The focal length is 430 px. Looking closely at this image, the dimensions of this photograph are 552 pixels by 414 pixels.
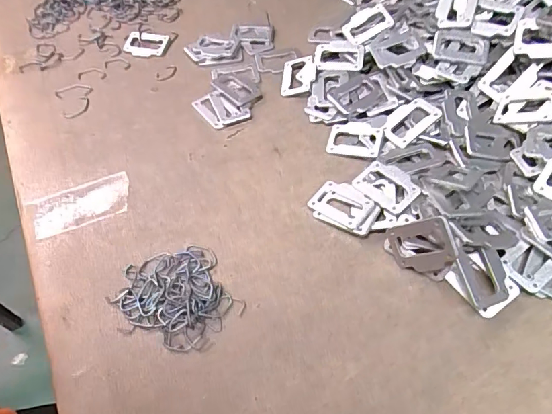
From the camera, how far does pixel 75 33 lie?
1.760 feet

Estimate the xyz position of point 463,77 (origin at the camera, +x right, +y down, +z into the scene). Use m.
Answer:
(0.184, -0.127, 0.422)

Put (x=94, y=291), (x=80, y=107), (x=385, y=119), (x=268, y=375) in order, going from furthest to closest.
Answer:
(x=80, y=107)
(x=385, y=119)
(x=94, y=291)
(x=268, y=375)

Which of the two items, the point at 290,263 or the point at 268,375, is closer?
the point at 268,375

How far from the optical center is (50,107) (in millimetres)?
470

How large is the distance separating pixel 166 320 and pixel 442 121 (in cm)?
30.6

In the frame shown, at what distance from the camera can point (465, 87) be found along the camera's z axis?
439mm

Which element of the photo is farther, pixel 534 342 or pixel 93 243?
pixel 93 243

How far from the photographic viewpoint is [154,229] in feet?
1.208

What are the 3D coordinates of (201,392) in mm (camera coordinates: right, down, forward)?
(-51, 127, 293)

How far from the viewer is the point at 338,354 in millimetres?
304

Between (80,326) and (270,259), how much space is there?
15.2 cm

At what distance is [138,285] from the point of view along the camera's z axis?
33.8 centimetres

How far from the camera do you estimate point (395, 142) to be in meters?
0.410

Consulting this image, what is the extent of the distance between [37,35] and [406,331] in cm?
54.6

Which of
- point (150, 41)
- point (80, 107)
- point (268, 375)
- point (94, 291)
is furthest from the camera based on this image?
point (150, 41)

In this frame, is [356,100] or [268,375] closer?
[268,375]

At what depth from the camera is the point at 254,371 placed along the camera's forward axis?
0.987 ft

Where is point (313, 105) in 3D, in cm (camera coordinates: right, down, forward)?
(3.8, -10.5, 44.4)

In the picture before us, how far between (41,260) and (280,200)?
20.5 cm

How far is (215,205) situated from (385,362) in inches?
7.43

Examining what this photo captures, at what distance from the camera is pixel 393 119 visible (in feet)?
1.376

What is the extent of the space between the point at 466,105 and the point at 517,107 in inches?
1.77
